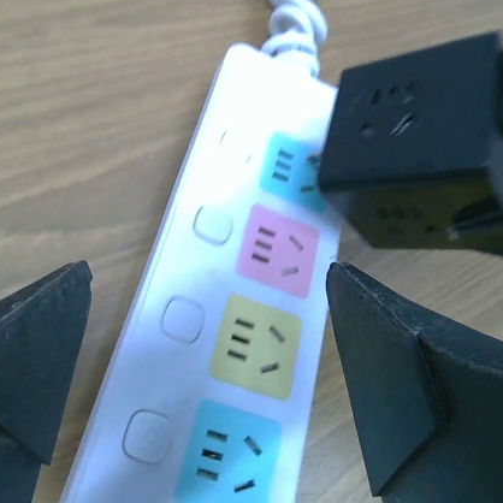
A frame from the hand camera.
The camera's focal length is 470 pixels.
Q1. Explaining to a person looking back at the camera: is the white power strip at (x=201, y=418) on their left or right relative to the black cube-shaped plug adapter at (x=425, y=148)?
A1. Right.

Q2. Which way should the black cube-shaped plug adapter at (x=425, y=148) slide to get farther from the centre of the photo, left or right?
A2. Right.

